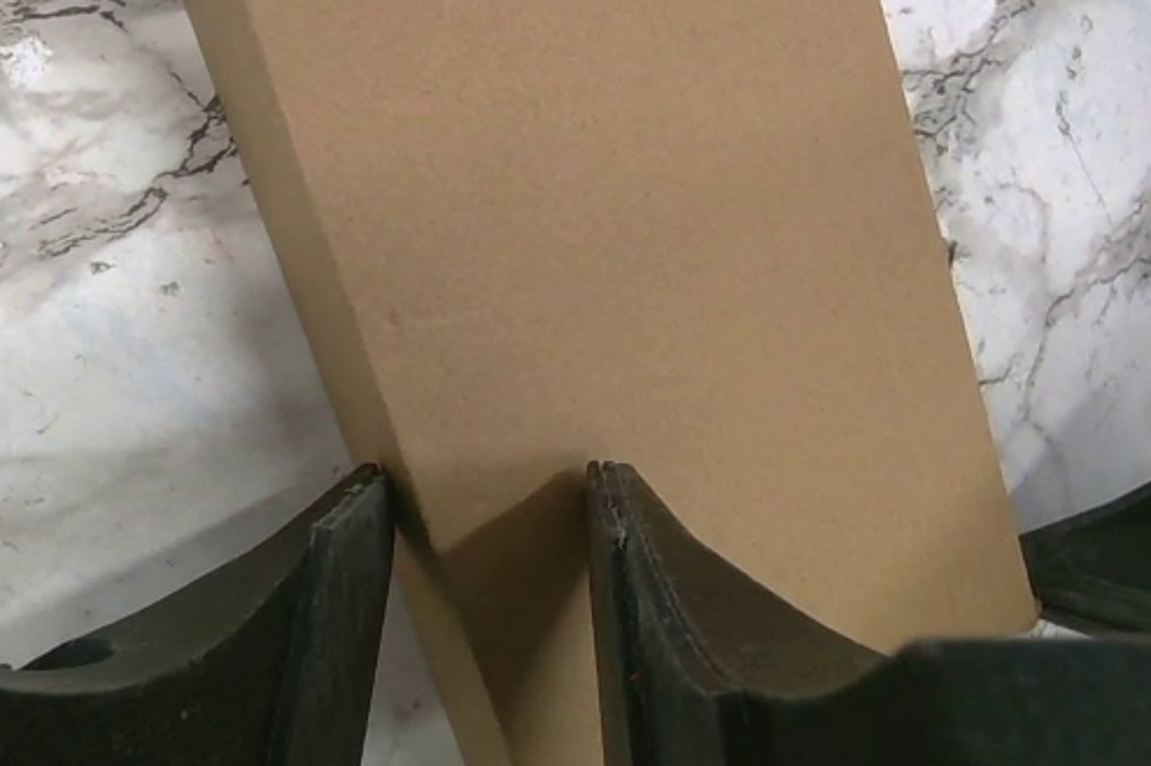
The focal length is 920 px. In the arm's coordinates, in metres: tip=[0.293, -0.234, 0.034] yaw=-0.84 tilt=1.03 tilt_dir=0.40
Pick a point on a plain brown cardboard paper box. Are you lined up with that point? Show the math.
Plain brown cardboard paper box: pixel (553, 57)
Where the gripper would land if lowered straight down: (488, 484)
Offset right in the picture: about 0.006 m
Offset up in the picture: about 0.068 m
Picture right, in the arm's axes = (cos(yaw), sin(yaw)) = (cos(-0.84), sin(-0.84)) = (0.667, -0.745)
Picture up, in the arm's axes = (-sin(yaw), cos(yaw)) = (0.745, 0.667)
Move = offset right * picture right + offset up * picture up = 0.006 * (0.667, -0.745) + 0.068 * (0.745, 0.667) = (0.055, 0.041) m
Target = tip + move = (0.293, -0.234) + (0.055, 0.041) = (0.348, -0.193) m
Distance to move = sqrt(0.055^2 + 0.041^2) = 0.069 m
Lined up (within 0.02 m)? 0.069 >= 0.02, so no
